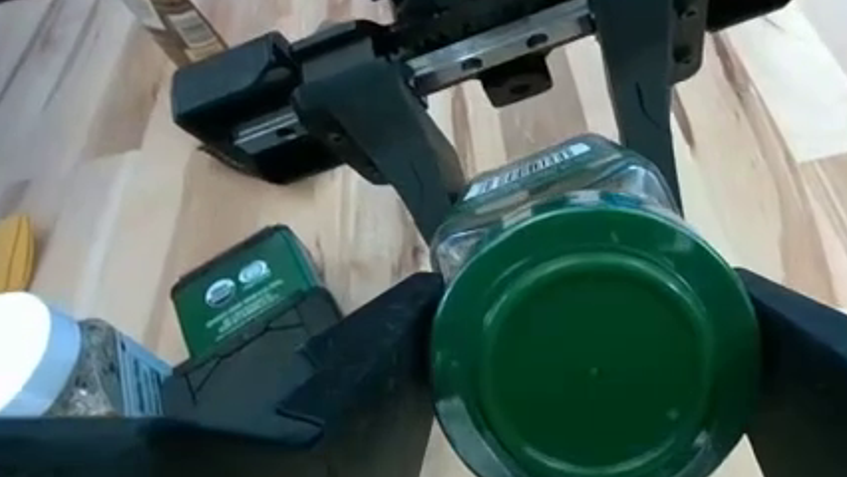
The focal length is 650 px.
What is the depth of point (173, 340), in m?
0.300
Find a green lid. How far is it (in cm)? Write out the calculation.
Position in the image: (591, 346)
Endpoints: (478, 476), (708, 245)
Apparent span = √((708 - 478)² + (476 - 245)²) = 326 px
Actual span ≈ 4.4 cm
Distance from the camera = focal length × actual span / apparent span = 650 × 4.4 / 326 = 8.8 cm
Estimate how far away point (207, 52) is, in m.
0.387
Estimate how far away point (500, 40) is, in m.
0.184
